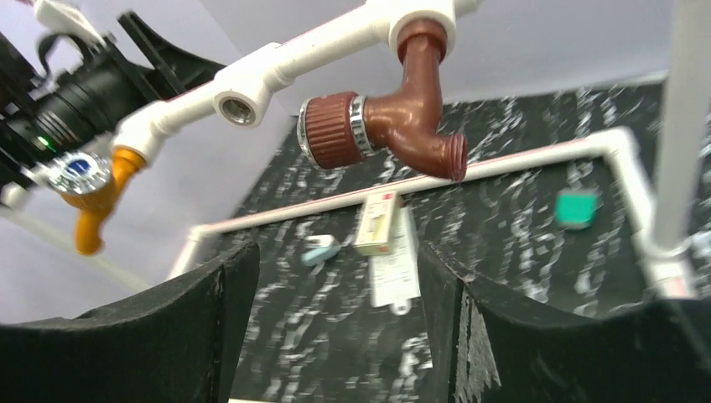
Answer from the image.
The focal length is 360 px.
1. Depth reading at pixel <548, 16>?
56.9 centimetres
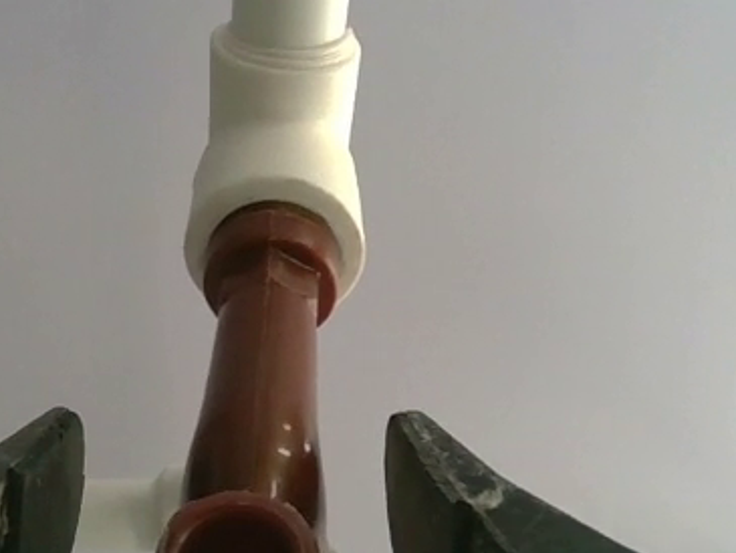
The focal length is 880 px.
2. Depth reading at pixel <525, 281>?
68.6 centimetres
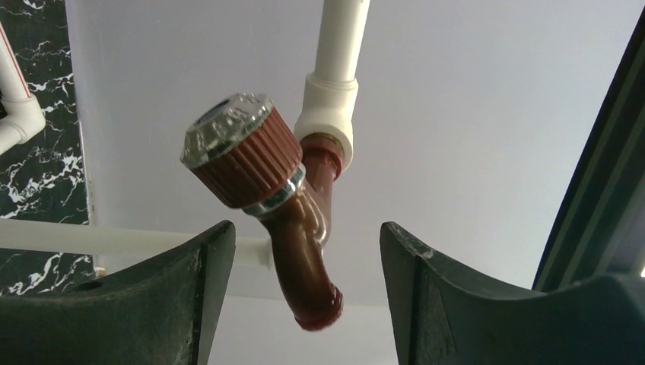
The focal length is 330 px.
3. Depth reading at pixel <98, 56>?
53.9 centimetres
